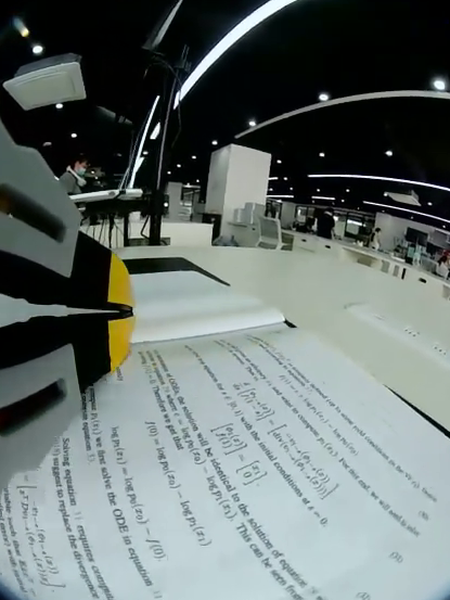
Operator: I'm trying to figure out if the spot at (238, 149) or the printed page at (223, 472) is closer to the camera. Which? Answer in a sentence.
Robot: Checking the spot at (238, 149) against the printed page at (223, 472), the one with less depth is the printed page at (223, 472).
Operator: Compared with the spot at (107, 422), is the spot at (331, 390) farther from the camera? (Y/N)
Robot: Y.
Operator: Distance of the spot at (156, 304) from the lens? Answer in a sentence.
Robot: The spot at (156, 304) is at a depth of 16.8 cm.
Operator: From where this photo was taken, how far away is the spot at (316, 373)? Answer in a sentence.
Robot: From the viewpoint of this photo, the spot at (316, 373) is 9.8 cm away.
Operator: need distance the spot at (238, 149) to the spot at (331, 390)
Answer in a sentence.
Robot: A string stretched from the spot at (238, 149) to the spot at (331, 390) would measure 480.0 cm.
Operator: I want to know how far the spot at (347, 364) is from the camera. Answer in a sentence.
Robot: The depth at the spot at (347, 364) is 10.7 cm.
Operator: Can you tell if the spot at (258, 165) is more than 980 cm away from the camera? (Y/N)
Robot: N.
